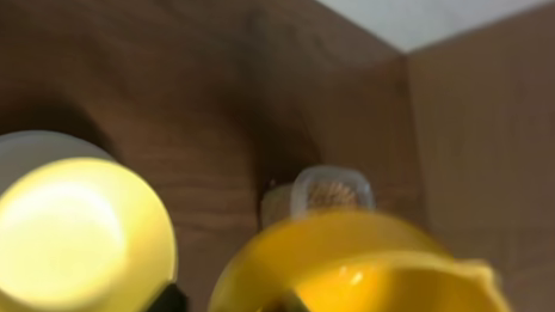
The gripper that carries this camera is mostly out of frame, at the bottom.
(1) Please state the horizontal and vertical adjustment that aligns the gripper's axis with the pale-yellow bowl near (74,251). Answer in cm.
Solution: 10.1 cm left / 9.2 cm down
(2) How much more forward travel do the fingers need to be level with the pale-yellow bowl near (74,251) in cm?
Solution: roughly 13.6 cm
